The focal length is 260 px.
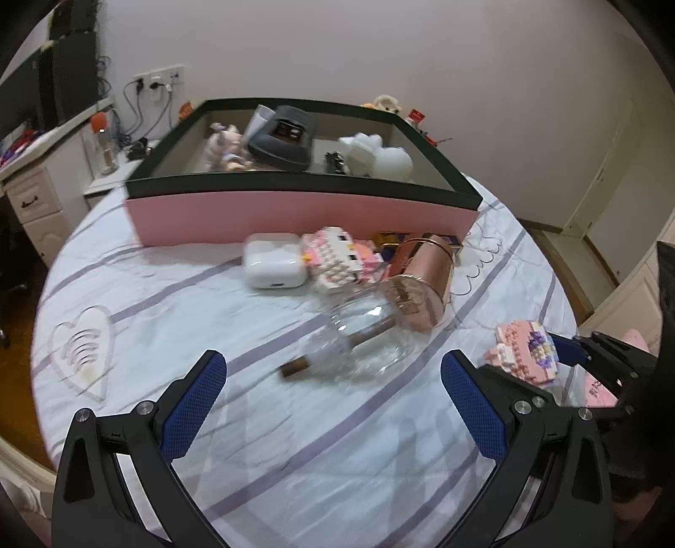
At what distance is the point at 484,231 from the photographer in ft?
0.850

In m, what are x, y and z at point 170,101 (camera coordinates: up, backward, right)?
(0.761, -0.769, -0.695)

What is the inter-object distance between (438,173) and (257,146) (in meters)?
0.194

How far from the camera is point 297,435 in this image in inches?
4.38

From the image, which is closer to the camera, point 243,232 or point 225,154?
point 243,232

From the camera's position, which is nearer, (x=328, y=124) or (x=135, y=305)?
(x=135, y=305)

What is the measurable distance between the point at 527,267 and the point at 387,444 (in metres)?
0.252

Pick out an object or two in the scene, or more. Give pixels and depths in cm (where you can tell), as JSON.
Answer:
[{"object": "white case", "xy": [274, 265], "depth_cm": 16.1}, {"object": "shiny rose-gold can", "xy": [422, 278], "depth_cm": 14.3}, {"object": "clear glass bottle", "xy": [367, 337]}, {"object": "pink box", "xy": [295, 215], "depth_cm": 17.6}, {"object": "pale plush toy", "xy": [223, 147], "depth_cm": 20.8}]

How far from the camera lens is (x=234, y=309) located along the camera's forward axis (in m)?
0.152

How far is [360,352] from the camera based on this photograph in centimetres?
14.7

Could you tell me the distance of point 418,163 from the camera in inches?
11.03

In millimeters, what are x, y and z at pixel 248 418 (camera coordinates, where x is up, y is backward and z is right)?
(-71, -112, -42)

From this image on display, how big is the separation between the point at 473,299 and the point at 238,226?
0.626 ft

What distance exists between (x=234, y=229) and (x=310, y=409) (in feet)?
0.427

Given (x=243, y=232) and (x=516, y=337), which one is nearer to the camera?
(x=516, y=337)

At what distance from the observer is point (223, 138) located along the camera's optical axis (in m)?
0.206

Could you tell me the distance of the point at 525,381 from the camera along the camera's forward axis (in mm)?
112

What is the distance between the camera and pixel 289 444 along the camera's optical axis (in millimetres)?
107
